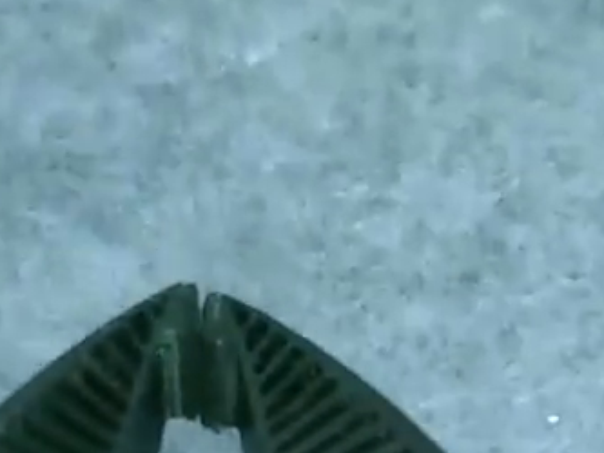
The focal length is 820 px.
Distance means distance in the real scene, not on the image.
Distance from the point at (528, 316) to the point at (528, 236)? 16 mm.
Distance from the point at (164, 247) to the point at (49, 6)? 47 mm.
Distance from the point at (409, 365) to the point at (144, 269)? 54 mm.
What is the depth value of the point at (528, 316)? 162 mm.
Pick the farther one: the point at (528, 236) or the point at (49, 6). The point at (528, 236).
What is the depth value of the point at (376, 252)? 155 mm.
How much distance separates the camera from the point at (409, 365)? 161 mm.
